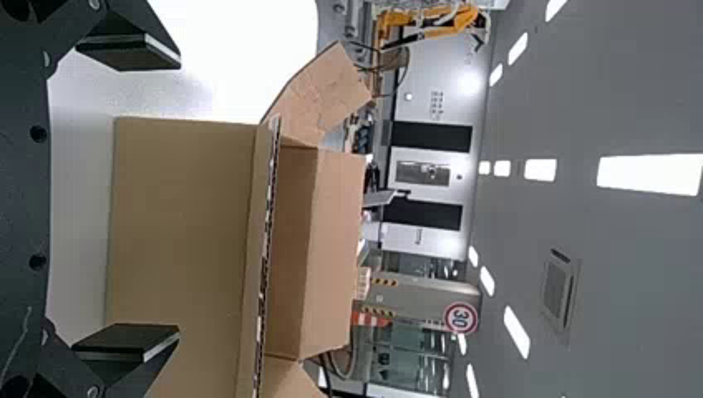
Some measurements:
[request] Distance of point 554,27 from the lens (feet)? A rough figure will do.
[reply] 17
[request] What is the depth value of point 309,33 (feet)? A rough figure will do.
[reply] 2
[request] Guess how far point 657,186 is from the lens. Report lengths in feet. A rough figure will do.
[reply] 8
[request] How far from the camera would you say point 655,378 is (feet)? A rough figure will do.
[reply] 8
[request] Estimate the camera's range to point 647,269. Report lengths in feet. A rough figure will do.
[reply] 9
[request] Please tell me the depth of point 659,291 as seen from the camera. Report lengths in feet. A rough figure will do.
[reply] 8
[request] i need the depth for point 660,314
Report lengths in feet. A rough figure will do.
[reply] 8
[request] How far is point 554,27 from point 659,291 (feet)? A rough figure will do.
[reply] 14
